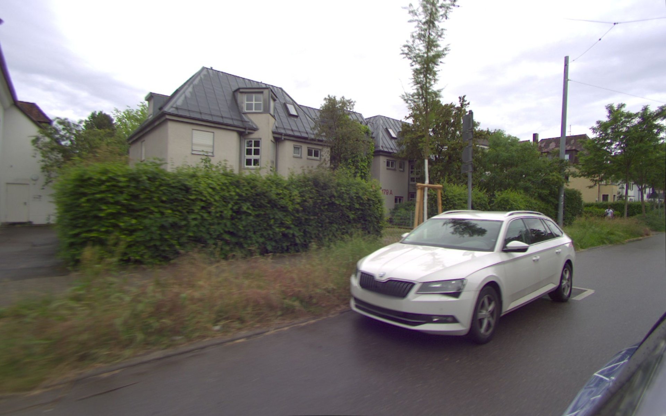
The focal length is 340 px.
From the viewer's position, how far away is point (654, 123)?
69.0 feet

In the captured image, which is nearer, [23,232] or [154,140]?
[23,232]

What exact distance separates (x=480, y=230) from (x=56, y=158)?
2136cm

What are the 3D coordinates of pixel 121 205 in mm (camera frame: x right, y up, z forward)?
(-4182, -18, 6959)

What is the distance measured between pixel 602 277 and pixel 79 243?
1102 cm

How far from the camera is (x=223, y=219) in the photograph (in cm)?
815

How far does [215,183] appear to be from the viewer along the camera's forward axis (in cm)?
808

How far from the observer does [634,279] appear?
7.36 meters

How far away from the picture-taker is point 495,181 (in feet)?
76.6

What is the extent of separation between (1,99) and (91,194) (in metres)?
16.2

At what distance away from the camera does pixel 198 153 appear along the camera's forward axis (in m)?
18.4

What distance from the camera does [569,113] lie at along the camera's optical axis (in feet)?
72.7

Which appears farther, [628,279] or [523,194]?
[523,194]

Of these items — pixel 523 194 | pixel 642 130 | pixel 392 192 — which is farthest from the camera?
pixel 392 192

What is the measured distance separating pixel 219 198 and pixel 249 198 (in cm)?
80

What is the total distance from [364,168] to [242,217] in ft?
57.5

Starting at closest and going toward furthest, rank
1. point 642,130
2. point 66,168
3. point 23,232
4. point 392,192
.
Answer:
1. point 66,168
2. point 23,232
3. point 642,130
4. point 392,192

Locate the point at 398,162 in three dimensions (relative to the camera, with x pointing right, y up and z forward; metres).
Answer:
(5.88, 3.36, 28.89)

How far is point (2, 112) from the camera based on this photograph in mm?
18558

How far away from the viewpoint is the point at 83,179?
681cm

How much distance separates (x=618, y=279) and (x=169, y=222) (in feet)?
32.0

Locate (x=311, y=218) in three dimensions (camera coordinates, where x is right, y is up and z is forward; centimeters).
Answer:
(-49, -42, 999)

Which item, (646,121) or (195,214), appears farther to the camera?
(646,121)
